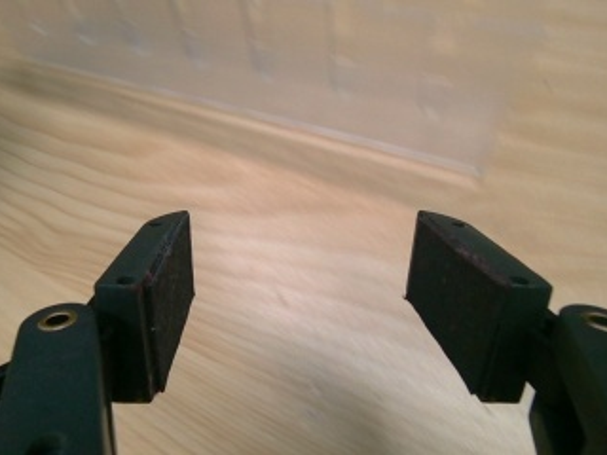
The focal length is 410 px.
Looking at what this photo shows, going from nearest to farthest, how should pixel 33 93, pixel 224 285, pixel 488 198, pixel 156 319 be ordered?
pixel 156 319
pixel 224 285
pixel 488 198
pixel 33 93

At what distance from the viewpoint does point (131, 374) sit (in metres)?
0.070

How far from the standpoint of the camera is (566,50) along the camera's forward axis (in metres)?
0.247

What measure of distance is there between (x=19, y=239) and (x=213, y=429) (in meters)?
0.124

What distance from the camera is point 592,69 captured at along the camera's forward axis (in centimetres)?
23.5

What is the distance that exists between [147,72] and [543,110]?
0.209 metres

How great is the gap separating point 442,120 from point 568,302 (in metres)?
0.082

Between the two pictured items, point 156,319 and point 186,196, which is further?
point 186,196

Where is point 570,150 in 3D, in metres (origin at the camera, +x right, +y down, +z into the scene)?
(0.121, -0.035, 0.198)

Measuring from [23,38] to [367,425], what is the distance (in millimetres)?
293

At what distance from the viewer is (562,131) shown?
206 millimetres

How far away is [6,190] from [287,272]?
0.150 m

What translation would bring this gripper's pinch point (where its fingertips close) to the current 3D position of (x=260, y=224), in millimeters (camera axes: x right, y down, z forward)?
(-18, -8, 63)

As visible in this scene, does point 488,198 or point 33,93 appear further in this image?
point 33,93

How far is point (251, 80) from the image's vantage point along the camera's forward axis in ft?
0.649

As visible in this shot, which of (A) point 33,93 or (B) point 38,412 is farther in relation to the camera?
(A) point 33,93

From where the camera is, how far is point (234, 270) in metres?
0.163

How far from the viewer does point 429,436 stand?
0.419ft

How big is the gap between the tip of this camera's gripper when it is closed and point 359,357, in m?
0.052

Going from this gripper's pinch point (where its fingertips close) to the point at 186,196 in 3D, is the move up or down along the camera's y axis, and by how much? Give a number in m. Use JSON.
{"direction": "up", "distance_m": 0.021}

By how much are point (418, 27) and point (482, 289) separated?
107 mm

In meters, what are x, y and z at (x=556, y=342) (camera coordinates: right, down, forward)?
(0.041, 0.019, 0.071)

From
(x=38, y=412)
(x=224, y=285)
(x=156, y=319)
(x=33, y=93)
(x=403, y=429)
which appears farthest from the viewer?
(x=33, y=93)

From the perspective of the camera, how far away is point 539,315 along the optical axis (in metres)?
0.075

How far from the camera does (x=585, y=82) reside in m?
0.229

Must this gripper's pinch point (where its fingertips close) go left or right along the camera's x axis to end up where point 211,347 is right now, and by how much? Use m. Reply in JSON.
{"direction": "left", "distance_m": 0.032}

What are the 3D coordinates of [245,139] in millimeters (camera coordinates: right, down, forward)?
(-30, -45, 209)
